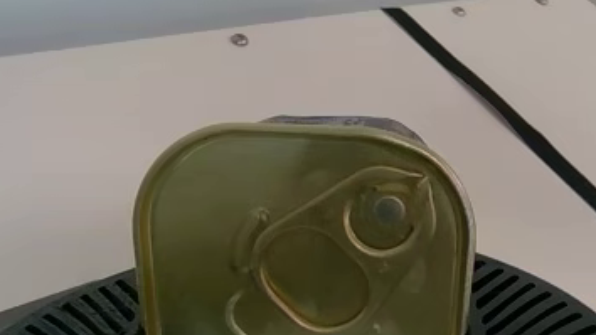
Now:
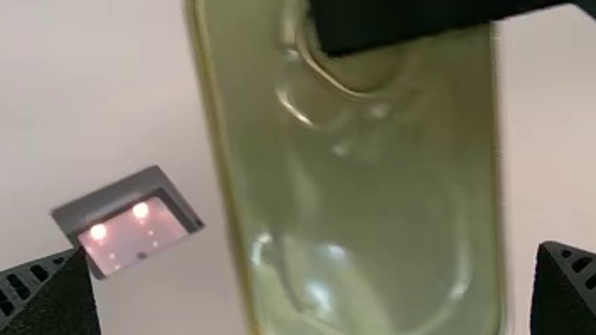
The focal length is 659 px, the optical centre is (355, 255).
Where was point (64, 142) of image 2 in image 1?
[4, 242]
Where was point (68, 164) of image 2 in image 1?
[3, 267]
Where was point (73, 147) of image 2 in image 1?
[12, 249]
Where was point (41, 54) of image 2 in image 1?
out of view
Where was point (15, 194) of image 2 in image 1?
out of view
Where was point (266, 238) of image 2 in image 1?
out of view
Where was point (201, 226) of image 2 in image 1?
out of view
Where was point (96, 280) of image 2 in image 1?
out of view
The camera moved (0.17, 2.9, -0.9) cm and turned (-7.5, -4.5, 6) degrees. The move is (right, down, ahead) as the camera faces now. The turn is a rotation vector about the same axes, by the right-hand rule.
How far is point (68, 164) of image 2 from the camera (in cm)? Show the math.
Same point in image 1: (3, 267)
Lens distortion: small
Corrected for the turn = (3, 267) rotated by (7.5, 4.5, -6) degrees = (65, 215)
Shift in y = 215 - 164 = 51 px
Pixels from centre = 215 - 255 = -40 px
Depth = (focal length * move down - pixels from centre * move ahead) / shift = (659 * 2.9 - (-40) * (-0.9)) / 51 = (1911.1 - 36) / 51 = 1875.1 / 51 = 36.8 cm
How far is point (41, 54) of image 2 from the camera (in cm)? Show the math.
Same point in image 1: out of view, so can't triangulate
Depth by eye ≈ 40.3 cm
